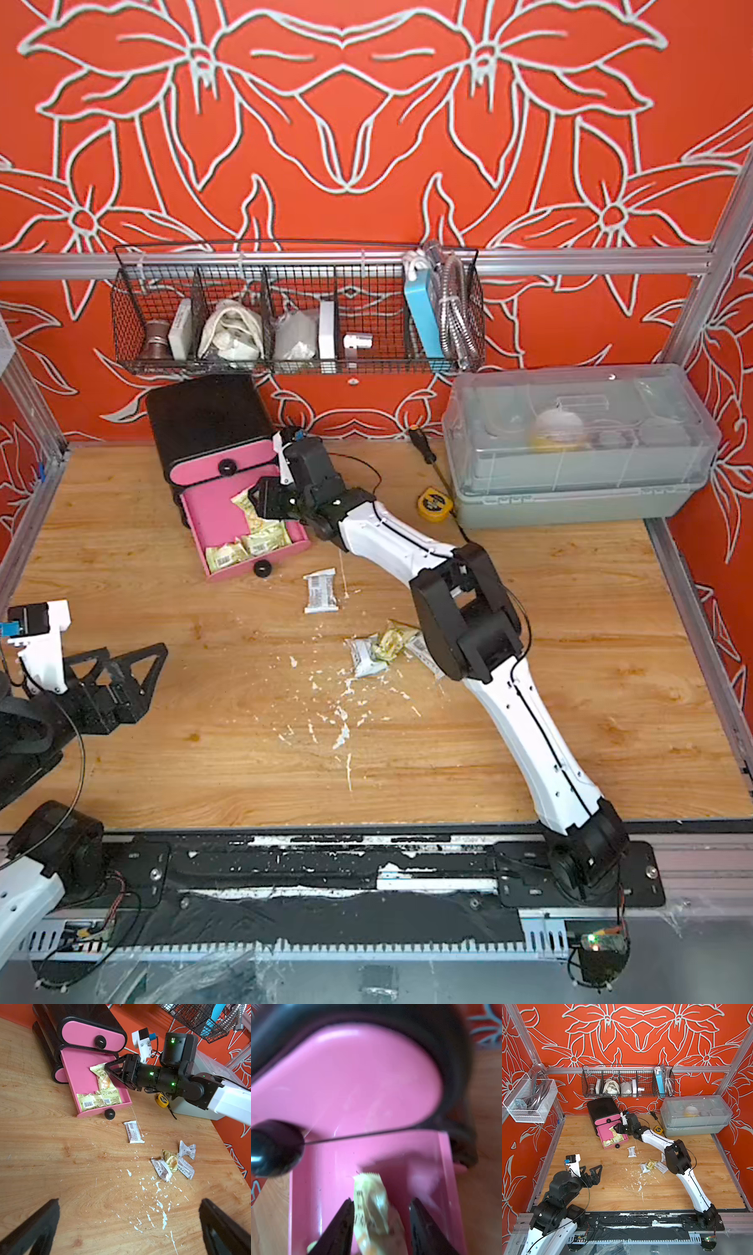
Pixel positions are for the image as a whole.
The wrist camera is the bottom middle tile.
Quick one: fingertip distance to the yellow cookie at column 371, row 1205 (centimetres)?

Around 1.5 cm, I'd say.

